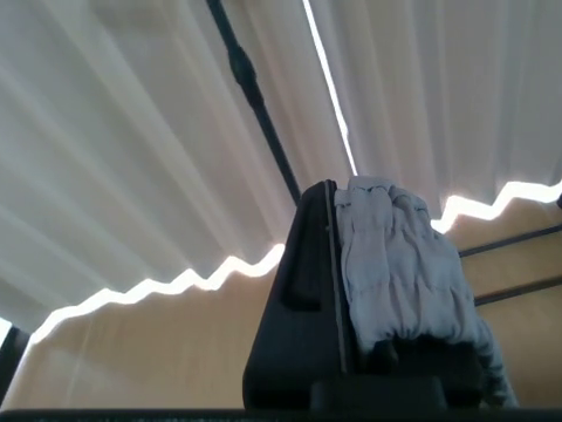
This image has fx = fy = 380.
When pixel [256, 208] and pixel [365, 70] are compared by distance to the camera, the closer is pixel [365, 70].
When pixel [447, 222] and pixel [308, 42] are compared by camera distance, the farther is pixel [447, 222].
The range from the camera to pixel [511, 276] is 109.4 cm.
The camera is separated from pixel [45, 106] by 96.1 cm.
